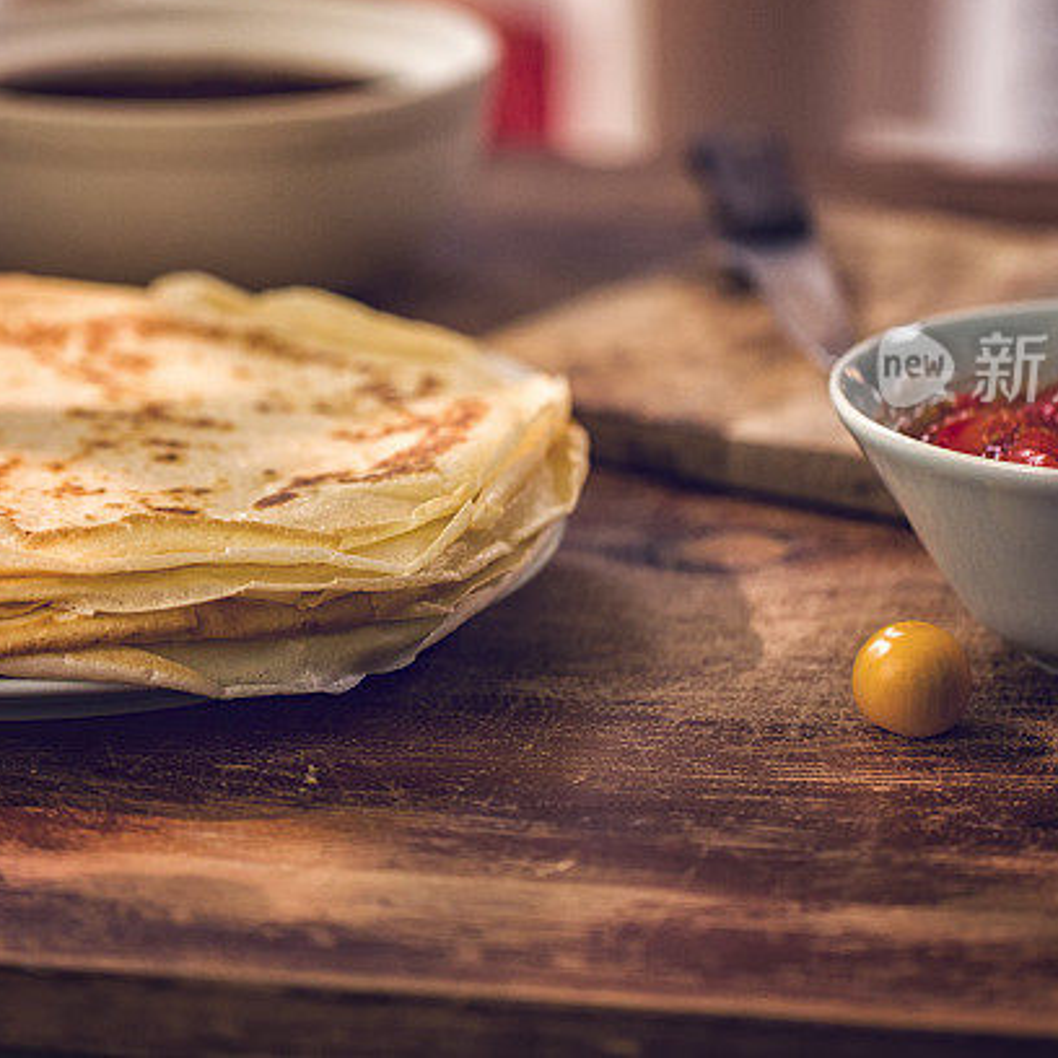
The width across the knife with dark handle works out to 2.5 cm.
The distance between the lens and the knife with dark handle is 92.4 cm.
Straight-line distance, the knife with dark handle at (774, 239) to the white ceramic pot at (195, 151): 15.9 cm.
